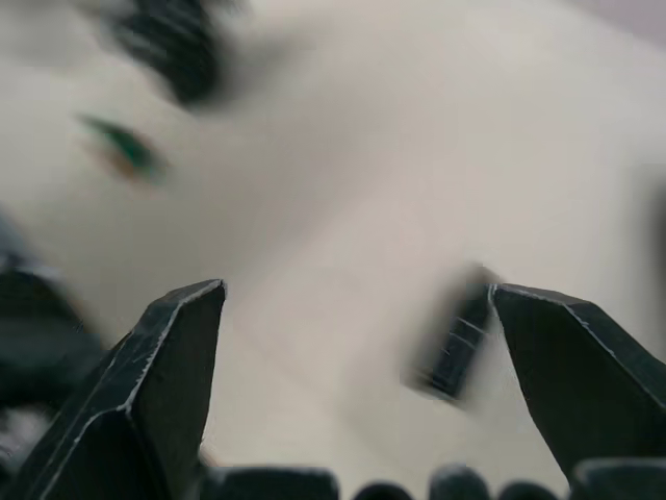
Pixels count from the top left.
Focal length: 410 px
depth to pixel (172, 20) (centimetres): 22.8
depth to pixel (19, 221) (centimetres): 24.0
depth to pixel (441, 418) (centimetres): 18.5
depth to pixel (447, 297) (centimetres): 21.1
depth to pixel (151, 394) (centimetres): 6.1
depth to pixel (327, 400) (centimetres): 19.3
